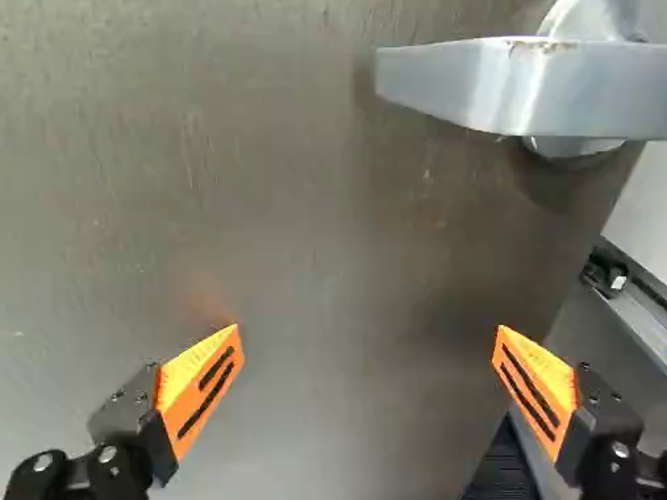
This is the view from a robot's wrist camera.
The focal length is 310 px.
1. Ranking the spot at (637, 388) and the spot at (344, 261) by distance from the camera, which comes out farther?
The spot at (637, 388).
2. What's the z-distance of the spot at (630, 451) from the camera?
92 millimetres.
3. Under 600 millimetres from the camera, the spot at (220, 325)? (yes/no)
Yes.
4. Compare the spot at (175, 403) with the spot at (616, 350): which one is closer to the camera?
The spot at (175, 403).
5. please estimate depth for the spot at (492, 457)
896 millimetres.
